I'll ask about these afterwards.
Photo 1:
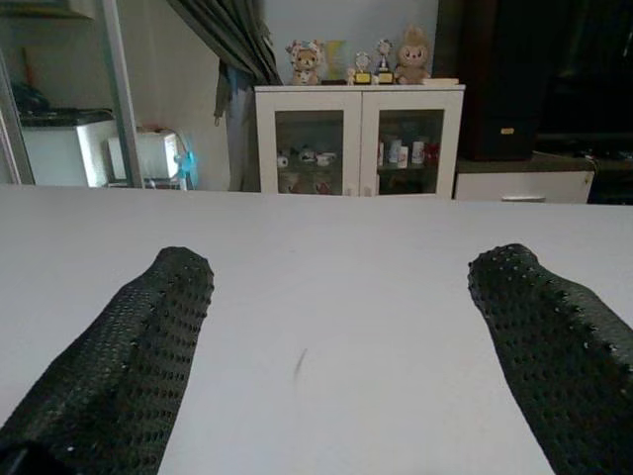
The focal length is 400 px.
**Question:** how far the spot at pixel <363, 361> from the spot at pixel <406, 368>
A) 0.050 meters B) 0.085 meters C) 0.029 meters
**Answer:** C

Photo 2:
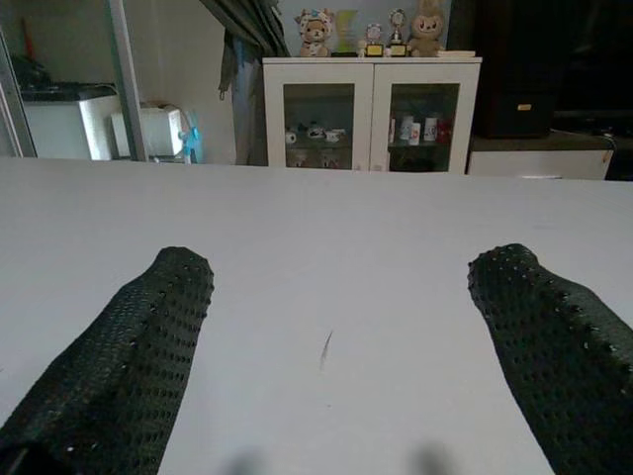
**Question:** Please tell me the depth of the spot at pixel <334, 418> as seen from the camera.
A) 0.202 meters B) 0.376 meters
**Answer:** A

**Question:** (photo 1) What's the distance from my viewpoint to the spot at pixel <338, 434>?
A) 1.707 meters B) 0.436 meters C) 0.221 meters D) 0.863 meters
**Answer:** C

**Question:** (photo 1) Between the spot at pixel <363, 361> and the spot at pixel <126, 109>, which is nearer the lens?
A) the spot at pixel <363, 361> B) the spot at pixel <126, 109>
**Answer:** A

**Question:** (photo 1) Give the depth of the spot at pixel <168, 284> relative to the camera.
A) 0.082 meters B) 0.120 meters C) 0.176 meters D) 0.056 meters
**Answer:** A

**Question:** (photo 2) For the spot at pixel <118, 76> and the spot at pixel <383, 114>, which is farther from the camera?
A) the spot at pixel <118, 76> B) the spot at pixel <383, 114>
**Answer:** A

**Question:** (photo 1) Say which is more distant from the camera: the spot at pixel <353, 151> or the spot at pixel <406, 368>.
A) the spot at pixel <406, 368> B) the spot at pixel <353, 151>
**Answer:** B

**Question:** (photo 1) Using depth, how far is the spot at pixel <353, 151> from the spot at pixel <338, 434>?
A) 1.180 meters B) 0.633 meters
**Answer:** A

